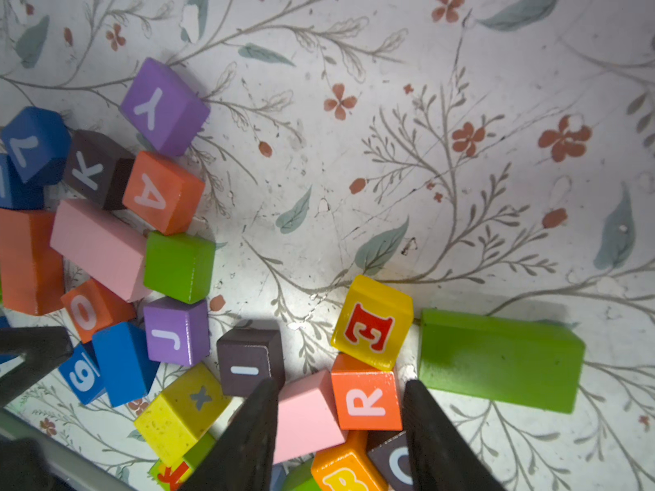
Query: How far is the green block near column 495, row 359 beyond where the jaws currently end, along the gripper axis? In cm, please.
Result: 1.9 centimeters from the fingertips.
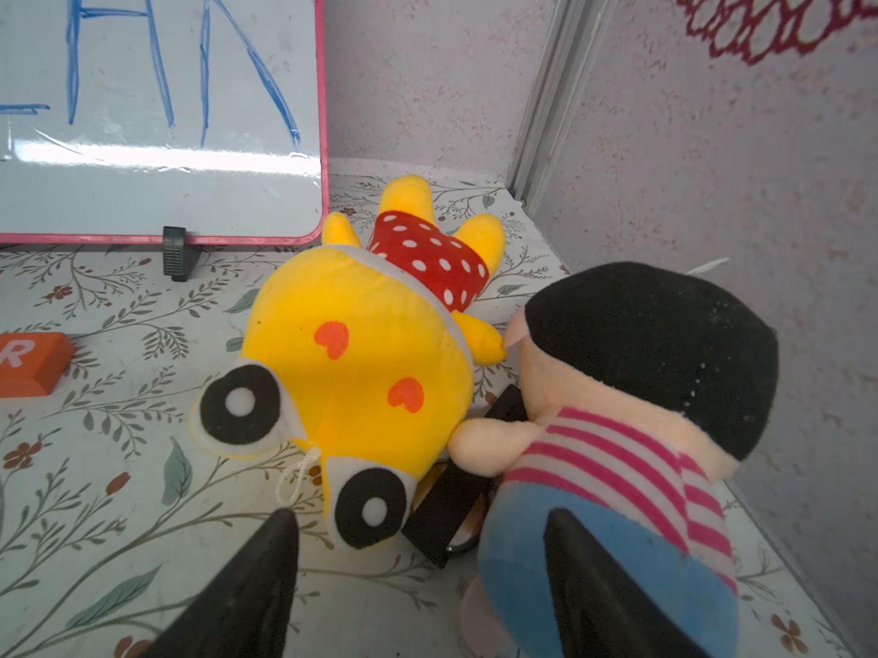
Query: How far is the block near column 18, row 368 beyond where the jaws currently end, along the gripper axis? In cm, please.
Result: 9.3 centimeters from the fingertips.
